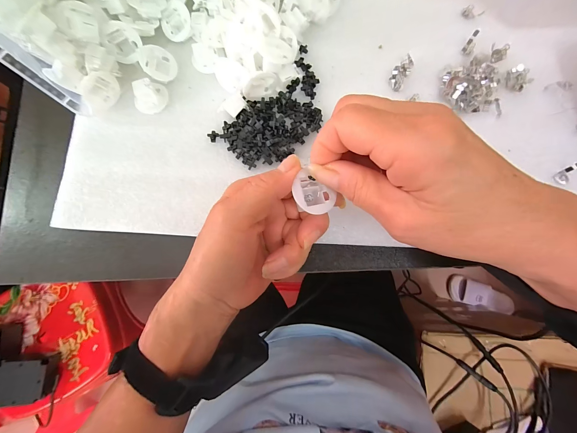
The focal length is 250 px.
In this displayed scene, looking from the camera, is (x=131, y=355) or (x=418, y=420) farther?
(x=418, y=420)

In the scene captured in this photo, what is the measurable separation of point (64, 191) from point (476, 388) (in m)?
0.668

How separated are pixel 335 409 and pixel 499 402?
0.401 metres

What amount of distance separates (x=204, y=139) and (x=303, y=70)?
4.64 inches

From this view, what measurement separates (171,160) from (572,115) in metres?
0.377

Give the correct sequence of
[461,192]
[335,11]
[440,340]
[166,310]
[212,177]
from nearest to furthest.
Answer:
1. [461,192]
2. [166,310]
3. [212,177]
4. [335,11]
5. [440,340]

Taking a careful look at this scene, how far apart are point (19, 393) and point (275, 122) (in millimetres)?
674

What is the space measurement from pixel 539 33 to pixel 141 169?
1.343ft

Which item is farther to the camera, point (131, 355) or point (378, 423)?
point (378, 423)

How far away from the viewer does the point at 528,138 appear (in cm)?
23.7

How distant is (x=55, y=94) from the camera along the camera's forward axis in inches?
8.34

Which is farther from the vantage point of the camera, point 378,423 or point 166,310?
point 378,423

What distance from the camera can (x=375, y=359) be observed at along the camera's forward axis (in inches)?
12.10

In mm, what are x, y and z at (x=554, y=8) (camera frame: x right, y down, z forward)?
(265, -207, 254)

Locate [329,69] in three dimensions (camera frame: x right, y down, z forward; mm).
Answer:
(41, -147, 253)

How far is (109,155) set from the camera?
9.42 inches

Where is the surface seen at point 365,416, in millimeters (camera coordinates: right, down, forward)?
(76, 199, 254)

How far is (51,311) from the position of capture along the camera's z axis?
1.795 ft

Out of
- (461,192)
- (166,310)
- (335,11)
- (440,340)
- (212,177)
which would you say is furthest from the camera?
(440,340)

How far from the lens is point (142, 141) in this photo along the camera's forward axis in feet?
0.800

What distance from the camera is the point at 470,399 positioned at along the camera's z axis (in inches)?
17.63

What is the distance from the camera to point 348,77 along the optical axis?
9.90 inches

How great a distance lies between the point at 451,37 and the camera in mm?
254
